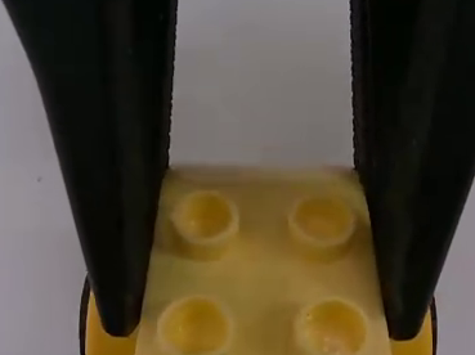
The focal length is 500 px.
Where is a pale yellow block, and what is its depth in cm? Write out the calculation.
Location: (263, 270)
Edge pixels: (145, 293), (378, 295)
Size in the image = sqrt((378 - 145)^2 + (295 - 293)^2) = 233 px
Physical size: about 3.2 cm
Distance from the camera = focal length * physical size / size in the image = 500 * 3.2 / 233 = 6.9 cm
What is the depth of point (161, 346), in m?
0.06
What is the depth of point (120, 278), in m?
0.06
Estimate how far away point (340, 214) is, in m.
0.07
